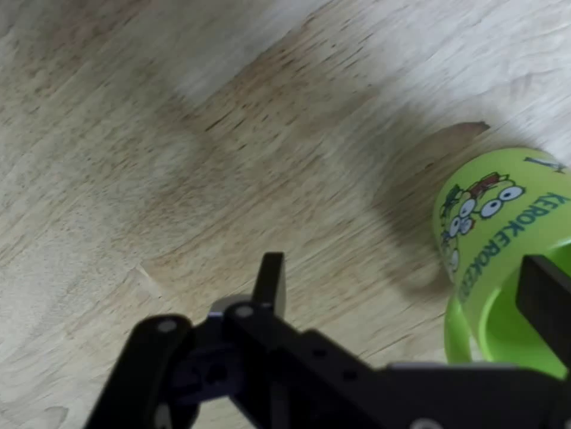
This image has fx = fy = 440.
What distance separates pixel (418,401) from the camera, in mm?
Pixel (418,401) sits about 74 mm away.
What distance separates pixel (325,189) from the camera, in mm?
Pixel (325,189) sits about 253 mm away.
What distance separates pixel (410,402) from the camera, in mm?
Pixel (410,402) sits about 73 mm away.
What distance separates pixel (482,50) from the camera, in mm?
Pixel (482,50) sits about 211 mm away.
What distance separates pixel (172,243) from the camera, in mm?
Pixel (172,243) sits about 279 mm away.
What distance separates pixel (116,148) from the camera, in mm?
Pixel (116,148) sits about 254 mm away.
